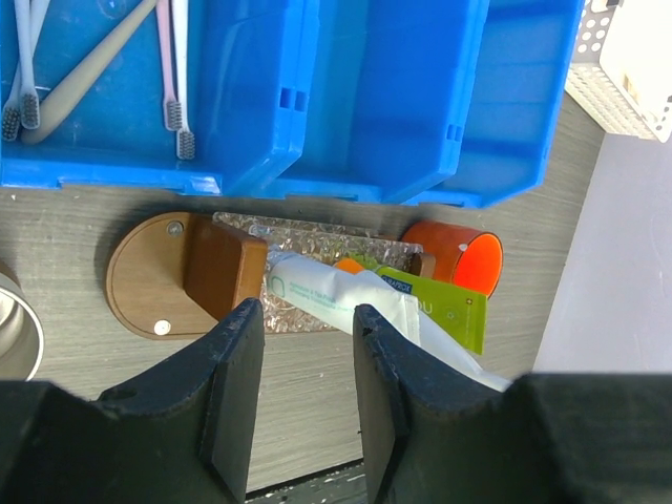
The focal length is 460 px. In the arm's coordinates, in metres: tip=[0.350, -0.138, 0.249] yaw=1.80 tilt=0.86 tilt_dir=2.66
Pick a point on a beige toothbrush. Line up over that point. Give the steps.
Beige toothbrush: at (62, 100)
Where the gripper would land: (116, 214)
Gap right in the picture ≈ -0.029 m
Gap up in the picture ≈ 0.078 m
Picture right, in the arm's axes = (cos(yaw), sin(yaw)) = (cos(1.80), sin(1.80)) = (-0.227, 0.974)
Picture up, in the arm's axes = (-sin(yaw), cos(yaw)) = (-0.974, -0.227)
Move = gap right · picture right + gap up · picture up = -0.029 · (-0.227, 0.974) + 0.078 · (-0.974, -0.227) = (-0.069, -0.046) m
New position = tip + move = (0.350, -0.138) + (-0.069, -0.046) = (0.281, -0.184) m
Distance to move = √((-0.069)² + (-0.046)²) = 0.083 m
Lined up before the move (within 0.02 m)? 0.083 ≥ 0.02, so no
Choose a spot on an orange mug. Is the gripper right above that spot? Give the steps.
Orange mug: at (463, 247)
Where the gripper would land: (116, 214)
Gap right in the picture ≈ 0.300 m
Gap up in the picture ≈ -0.052 m
Picture right, in the arm's axes = (cos(yaw), sin(yaw)) = (cos(1.80), sin(1.80)) = (-0.227, 0.974)
Picture up, in the arm's axes = (-sin(yaw), cos(yaw)) = (-0.974, -0.227)
Move = gap right · picture right + gap up · picture up = 0.300 · (-0.227, 0.974) + (-0.052) · (-0.974, -0.227) = (-0.017, 0.304) m
New position = tip + move = (0.350, -0.138) + (-0.017, 0.304) = (0.333, 0.166) m
Distance to move = √((-0.017)² + 0.304²) = 0.304 m
Lined up (within 0.02 m)? 0.304 ≥ 0.02, so no
